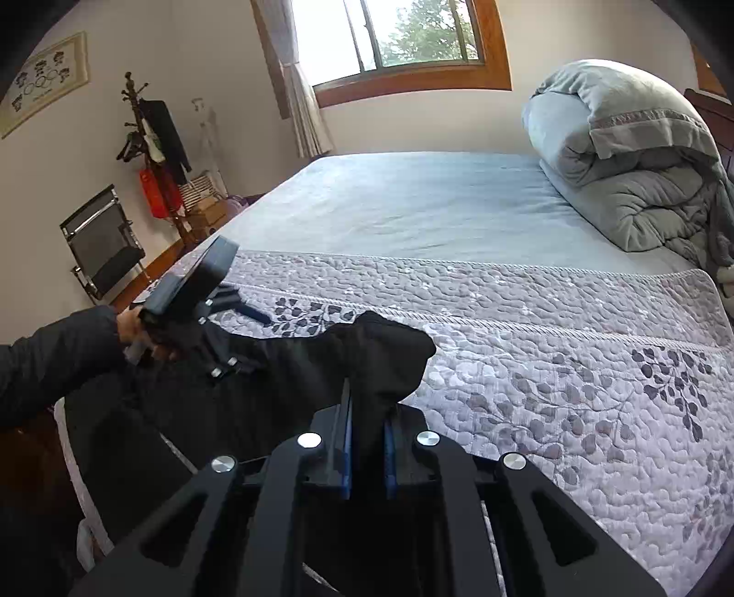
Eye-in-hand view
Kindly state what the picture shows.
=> The picture shows black fabric being handled with dark gripping devices on a bed in a bedroom.
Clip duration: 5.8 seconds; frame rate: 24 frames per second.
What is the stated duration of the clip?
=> The stated duration of the clip is 5.8 seconds.
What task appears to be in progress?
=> Handling or folding black fabric on a bed.
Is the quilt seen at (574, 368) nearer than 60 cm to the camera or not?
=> Yes
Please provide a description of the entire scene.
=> The photograph shows a bedroom with a large bed, a pale sheet, a patterned quilted cover and a bundled duvet beneath a wooden-framed window. In the foreground, dark gripper jaws are positioned at a black garment or cloth, while a person's arm on the left holds another dark gripping device. A chair, a coat stand and a framed picture are visible on the left side of the room.
